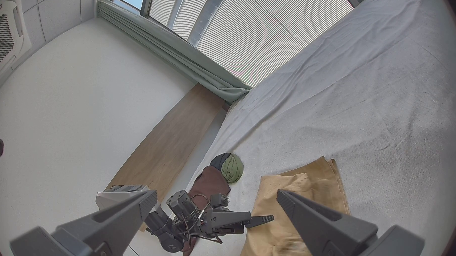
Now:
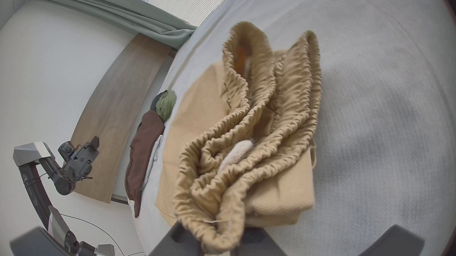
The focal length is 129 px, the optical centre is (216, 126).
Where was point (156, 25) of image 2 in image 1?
[215, 80]
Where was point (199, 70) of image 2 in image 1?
[273, 155]
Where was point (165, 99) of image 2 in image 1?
[233, 165]
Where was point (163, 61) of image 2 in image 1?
[217, 113]
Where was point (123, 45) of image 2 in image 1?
[184, 92]
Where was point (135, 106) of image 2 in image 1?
[188, 151]
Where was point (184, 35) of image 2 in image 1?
[239, 94]
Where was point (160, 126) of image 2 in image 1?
[225, 187]
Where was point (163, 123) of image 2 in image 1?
[228, 184]
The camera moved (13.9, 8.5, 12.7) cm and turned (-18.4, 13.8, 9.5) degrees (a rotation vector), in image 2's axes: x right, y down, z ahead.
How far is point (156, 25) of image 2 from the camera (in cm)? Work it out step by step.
Match in image 1: (215, 80)
Lens distortion: too large to triangulate
Depth ≈ 93.1 cm
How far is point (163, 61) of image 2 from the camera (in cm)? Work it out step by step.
Match in image 1: (217, 113)
Lens distortion: too large to triangulate
Depth ≈ 112.3 cm
